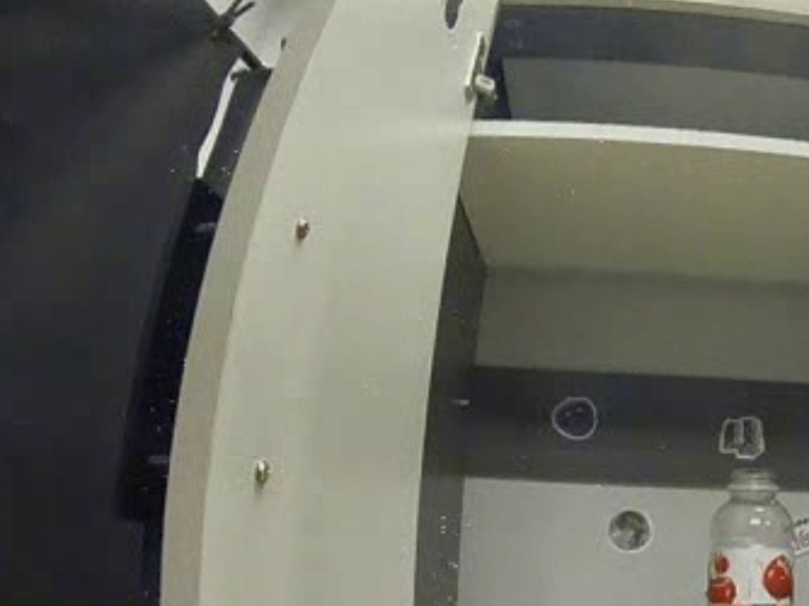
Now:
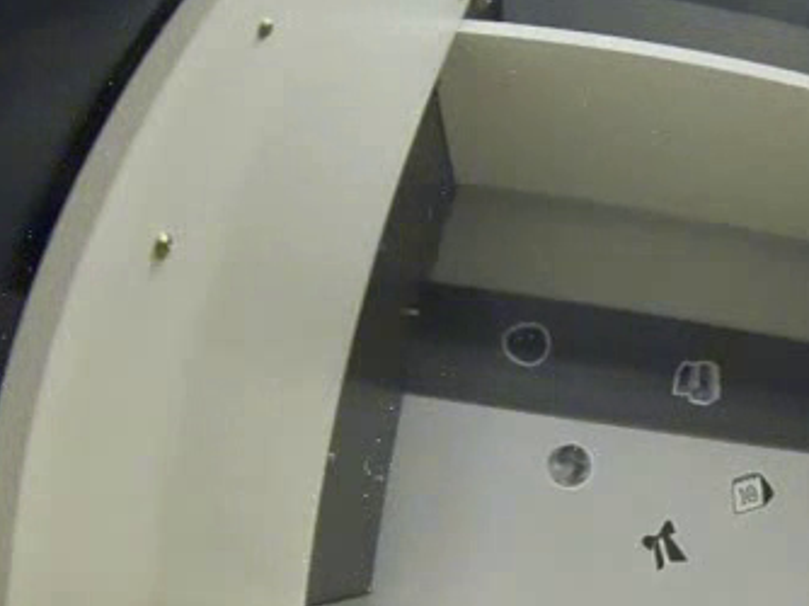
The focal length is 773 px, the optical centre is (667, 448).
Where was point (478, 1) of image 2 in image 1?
[485, 98]
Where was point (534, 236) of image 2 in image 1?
[568, 309]
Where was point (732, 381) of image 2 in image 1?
[775, 433]
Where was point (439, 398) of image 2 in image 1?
[498, 479]
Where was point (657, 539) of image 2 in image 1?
[719, 592]
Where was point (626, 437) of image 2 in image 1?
[679, 497]
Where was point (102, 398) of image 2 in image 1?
[243, 604]
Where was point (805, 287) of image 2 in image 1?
out of view
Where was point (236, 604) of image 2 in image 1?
out of view
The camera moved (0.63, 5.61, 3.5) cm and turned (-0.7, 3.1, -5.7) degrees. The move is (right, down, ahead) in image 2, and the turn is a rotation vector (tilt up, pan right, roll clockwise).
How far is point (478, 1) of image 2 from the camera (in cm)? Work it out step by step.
Same point in image 1: (485, 98)
Lens distortion: too large to triangulate
Depth by eye ~ 50.0 cm
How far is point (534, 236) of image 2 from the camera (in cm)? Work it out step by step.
Same point in image 1: (568, 309)
Lens distortion: too large to triangulate
Depth by eye ~ 74.2 cm
